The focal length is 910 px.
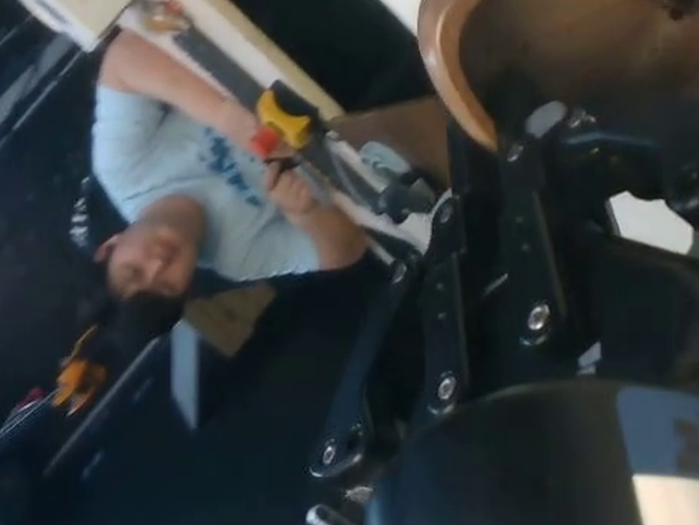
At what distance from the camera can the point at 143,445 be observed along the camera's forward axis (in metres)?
3.921

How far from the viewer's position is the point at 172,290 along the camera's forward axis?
183.5 centimetres

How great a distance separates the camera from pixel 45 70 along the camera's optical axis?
442.0 centimetres

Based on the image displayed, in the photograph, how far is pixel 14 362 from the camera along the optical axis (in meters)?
4.513

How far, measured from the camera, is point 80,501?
4.026 m

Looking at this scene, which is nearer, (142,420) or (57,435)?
(142,420)

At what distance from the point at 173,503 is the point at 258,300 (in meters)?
0.794

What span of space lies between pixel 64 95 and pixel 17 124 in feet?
0.823

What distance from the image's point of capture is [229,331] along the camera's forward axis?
3.519m

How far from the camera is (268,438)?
10.381 ft

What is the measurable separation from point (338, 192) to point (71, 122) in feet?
10.026

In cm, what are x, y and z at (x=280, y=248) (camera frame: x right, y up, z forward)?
(-14.8, 3.1, 199.0)

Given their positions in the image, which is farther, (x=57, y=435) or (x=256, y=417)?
(x=57, y=435)

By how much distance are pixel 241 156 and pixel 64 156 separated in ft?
9.208

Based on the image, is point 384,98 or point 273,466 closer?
point 384,98

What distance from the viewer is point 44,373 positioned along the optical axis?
4563 mm

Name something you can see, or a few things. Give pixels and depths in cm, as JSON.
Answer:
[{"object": "person", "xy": [192, 196], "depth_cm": 193.1}]

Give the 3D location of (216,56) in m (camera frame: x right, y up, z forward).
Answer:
(-0.211, 0.327, 1.467)
